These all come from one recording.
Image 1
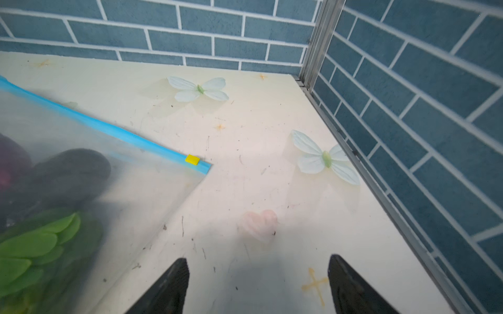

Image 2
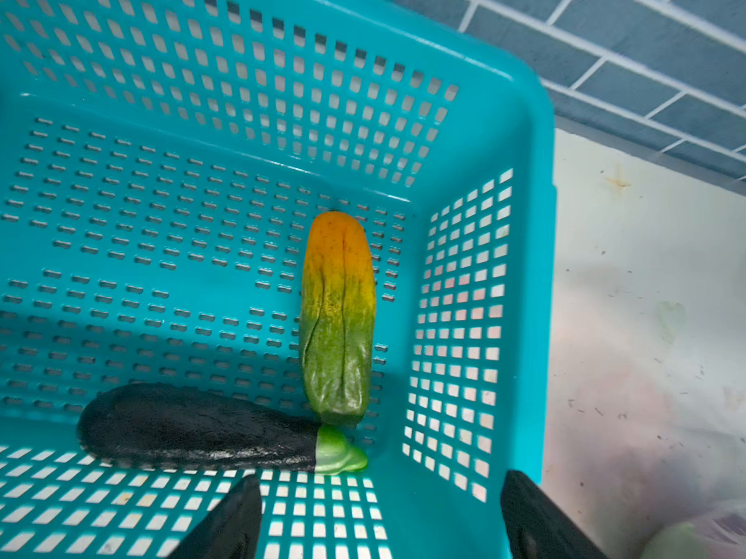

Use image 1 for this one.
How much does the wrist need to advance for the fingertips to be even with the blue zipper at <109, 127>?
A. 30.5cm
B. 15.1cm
B
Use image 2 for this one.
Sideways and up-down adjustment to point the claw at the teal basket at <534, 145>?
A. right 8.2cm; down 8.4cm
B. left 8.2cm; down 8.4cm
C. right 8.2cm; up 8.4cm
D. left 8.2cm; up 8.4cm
C
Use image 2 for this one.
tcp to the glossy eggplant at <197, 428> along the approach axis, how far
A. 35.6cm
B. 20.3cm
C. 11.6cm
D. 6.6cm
D
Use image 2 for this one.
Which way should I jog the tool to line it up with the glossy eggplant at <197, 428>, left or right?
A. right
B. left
B
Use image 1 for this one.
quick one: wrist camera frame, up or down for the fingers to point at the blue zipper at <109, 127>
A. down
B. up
B
